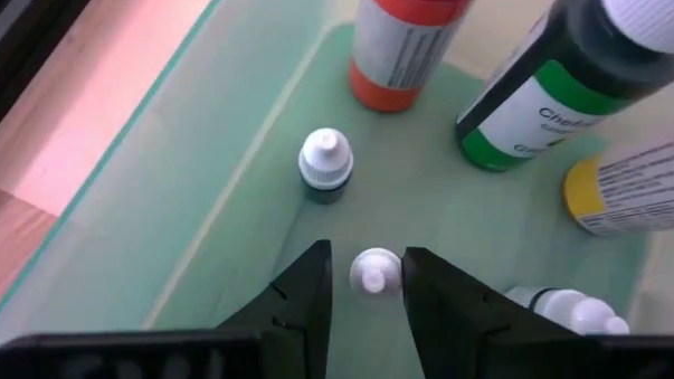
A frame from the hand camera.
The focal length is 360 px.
what is distance between pixel (26, 16) and pixel (91, 237)
In meters, please. Leave out the unit. 0.092
what is distance between pixel (486, 299) and pixel (15, 35)
In meters, please. Leave out the unit. 0.190
what is distance between pixel (18, 39) and pixel (456, 244)
In meters, please. Leave out the unit. 0.193
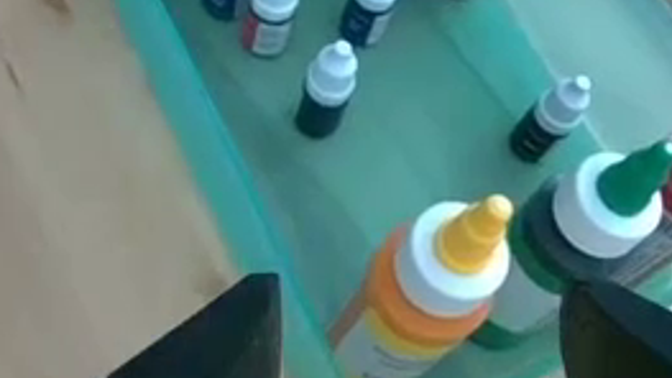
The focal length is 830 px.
what is distance between pixel (187, 272) and pixel (77, 93)
In meters, please. Leave out the unit. 0.082
what is distance between pixel (305, 226) and pixel (353, 139)
In meters, please. Leave out the unit. 0.044
what is distance between pixel (366, 361) and pixel (83, 141)
In meters, please. Leave out the unit. 0.138
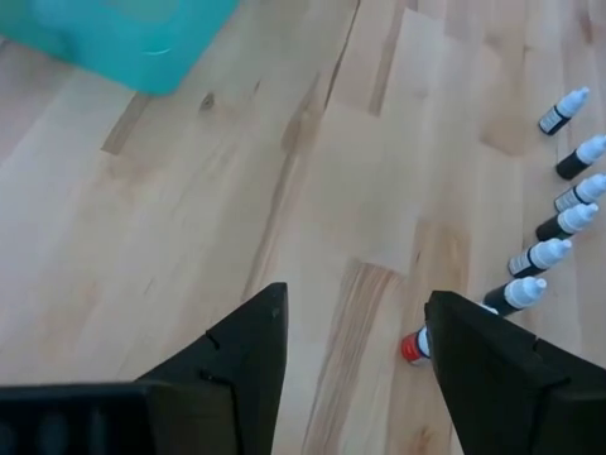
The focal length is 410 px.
what is distance between pixel (556, 218) and pixel (345, 39)
In meters, please. Leave out the unit. 0.230
what is distance between pixel (24, 277) and pixel (594, 234)
In meters, please. Leave out the unit. 0.401
what is distance between pixel (34, 215) and pixel (188, 115)
In meters, please. Leave out the unit. 0.116
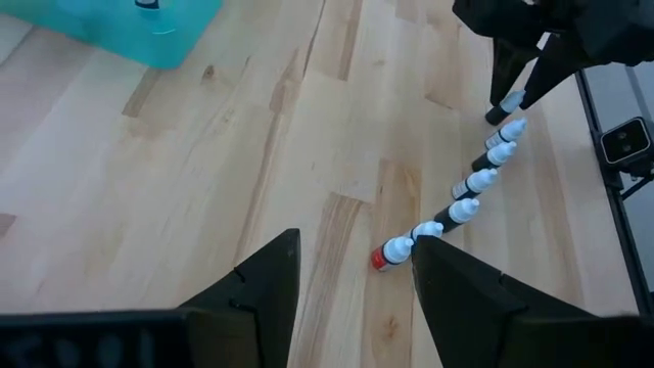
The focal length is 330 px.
what is distance between pixel (183, 258) and pixel (414, 295)
In meters, please. Leave out the unit. 0.175
what is distance between pixel (608, 258) and pixel (432, 306)
In meters, please. Leave out the unit. 0.352
what is distance between pixel (522, 65) and pixel (172, 244)
In meters, please. Leave out the unit. 0.332
